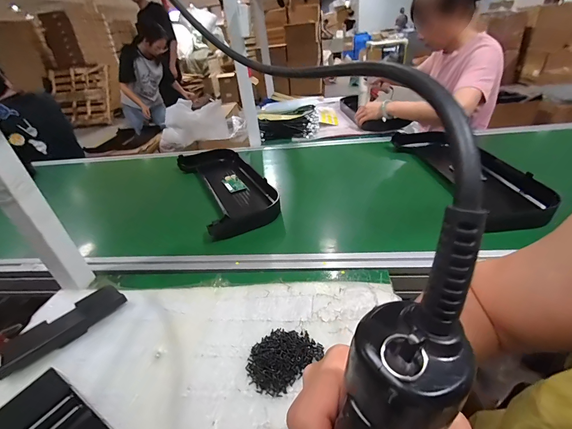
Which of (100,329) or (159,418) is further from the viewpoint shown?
(100,329)

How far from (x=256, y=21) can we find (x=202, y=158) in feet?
3.28

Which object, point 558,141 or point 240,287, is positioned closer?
point 240,287

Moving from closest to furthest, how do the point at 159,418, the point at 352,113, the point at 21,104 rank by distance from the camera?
the point at 159,418
the point at 352,113
the point at 21,104

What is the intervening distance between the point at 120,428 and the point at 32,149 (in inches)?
66.64

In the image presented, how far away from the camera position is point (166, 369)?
378 mm

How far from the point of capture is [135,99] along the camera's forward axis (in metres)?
2.44

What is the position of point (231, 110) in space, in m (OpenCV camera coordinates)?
(-0.511, -0.966, 2.657)

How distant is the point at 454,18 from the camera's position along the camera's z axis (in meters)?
0.98

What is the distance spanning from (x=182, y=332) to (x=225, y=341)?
0.07 meters

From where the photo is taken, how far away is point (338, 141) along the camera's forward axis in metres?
1.08

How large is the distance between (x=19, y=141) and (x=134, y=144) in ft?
3.02

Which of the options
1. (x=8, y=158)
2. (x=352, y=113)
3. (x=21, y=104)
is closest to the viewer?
(x=8, y=158)

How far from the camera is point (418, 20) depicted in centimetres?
102.8

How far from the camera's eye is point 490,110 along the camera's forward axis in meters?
1.01

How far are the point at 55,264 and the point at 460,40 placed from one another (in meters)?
1.38

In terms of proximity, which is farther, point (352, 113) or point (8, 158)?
point (352, 113)

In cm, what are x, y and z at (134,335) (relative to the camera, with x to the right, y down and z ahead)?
(-22.6, 18.1, 42.8)

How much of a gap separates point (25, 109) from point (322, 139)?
1.51m

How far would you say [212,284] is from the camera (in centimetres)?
51.0

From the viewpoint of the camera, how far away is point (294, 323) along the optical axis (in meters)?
0.42

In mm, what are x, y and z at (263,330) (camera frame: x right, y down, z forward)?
(-33, 167, 412)

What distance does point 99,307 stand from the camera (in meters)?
0.48
